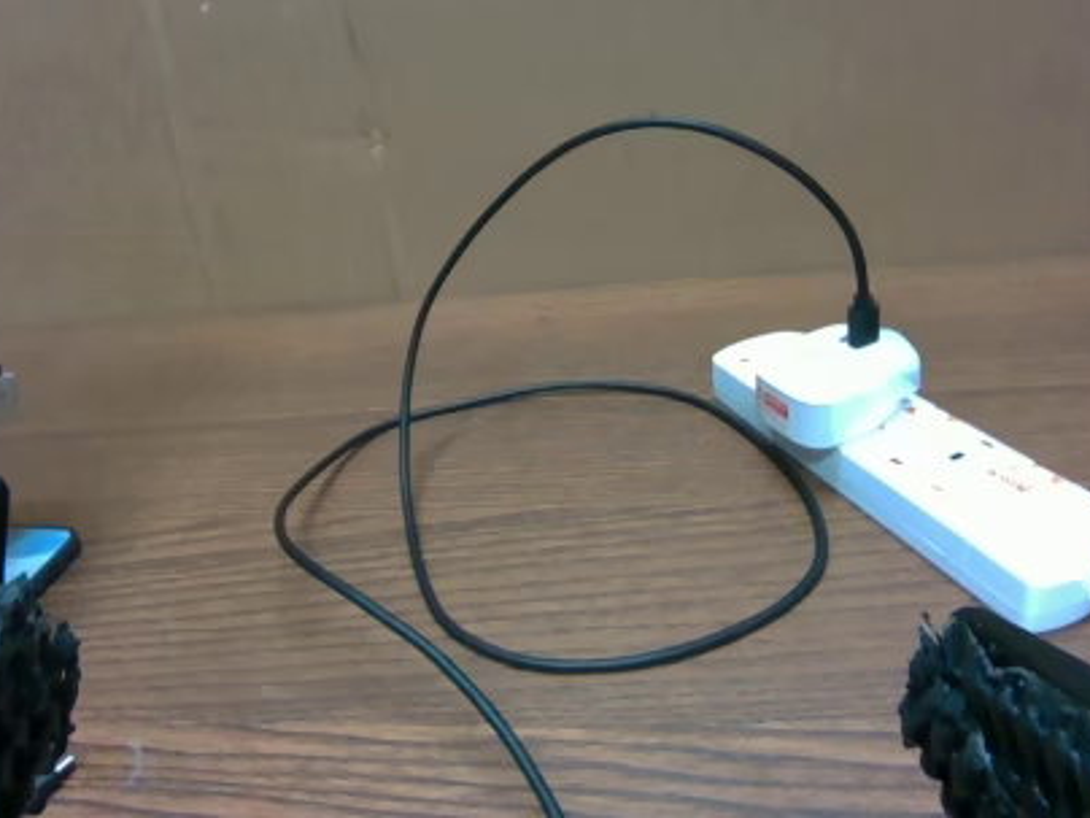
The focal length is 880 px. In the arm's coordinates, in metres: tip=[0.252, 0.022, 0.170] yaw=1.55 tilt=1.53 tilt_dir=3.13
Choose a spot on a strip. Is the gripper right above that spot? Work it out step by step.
Strip: at (967, 489)
Spot straight below the gripper: below the image
Gap right in the image: about 0.159 m
Gap up in the image: about 0.209 m
Image right, in the arm's axes = (cos(yaw), sin(yaw)) = (cos(1.55), sin(1.55)) = (0.021, 1.000)
Image up, in the arm's axes = (-sin(yaw), cos(yaw)) = (-1.000, 0.021)
Move = gap right * image right + gap up * image up = 0.159 * (0.021, 1.000) + 0.209 * (-1.000, 0.021) = (-0.206, 0.163) m
New position = tip + move = (0.252, 0.022) + (-0.206, 0.163) = (0.046, 0.185) m
Length of the move = sqrt((-0.206)^2 + 0.163^2) = 0.263 m
Lined up (within 0.02 m)? 0.263 >= 0.02, so no
